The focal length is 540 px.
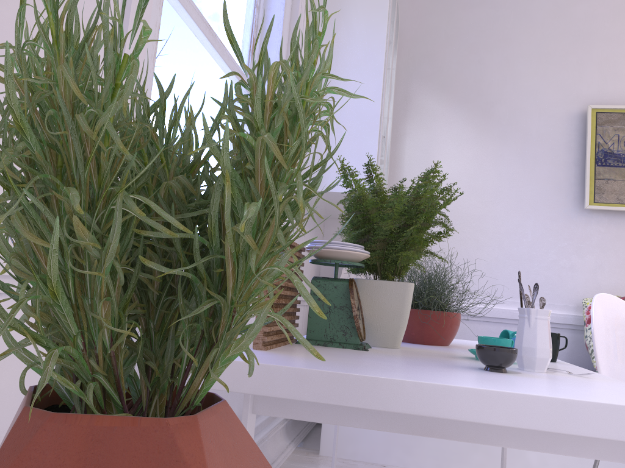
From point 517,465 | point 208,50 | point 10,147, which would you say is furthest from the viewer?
point 517,465

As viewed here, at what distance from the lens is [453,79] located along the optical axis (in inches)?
136

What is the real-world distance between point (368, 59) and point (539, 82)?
1.38m

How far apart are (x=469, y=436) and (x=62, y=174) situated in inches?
32.3

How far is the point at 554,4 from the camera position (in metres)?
3.41

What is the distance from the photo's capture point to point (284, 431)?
2.66m

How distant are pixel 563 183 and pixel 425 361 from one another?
2.53 m

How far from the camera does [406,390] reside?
0.81 m

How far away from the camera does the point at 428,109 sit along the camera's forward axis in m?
3.46

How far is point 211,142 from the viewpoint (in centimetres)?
23

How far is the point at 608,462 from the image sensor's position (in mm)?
2347

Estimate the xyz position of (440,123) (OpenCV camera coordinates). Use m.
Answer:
(0.81, -0.70, 3.43)

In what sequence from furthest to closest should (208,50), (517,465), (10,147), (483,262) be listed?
(483,262)
(517,465)
(208,50)
(10,147)

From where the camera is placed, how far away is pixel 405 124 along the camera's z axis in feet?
11.4

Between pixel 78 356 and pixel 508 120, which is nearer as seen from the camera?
pixel 78 356

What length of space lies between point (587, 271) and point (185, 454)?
3.38 meters

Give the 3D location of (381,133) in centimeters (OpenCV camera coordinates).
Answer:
(32, -47, 253)

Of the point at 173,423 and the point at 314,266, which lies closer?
the point at 173,423

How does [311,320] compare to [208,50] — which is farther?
[208,50]

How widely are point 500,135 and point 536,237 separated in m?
0.67

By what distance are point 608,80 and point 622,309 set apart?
6.27 feet

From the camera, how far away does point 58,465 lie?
208mm

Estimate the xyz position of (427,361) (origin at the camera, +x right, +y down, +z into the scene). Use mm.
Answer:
(241, 268, 1135)
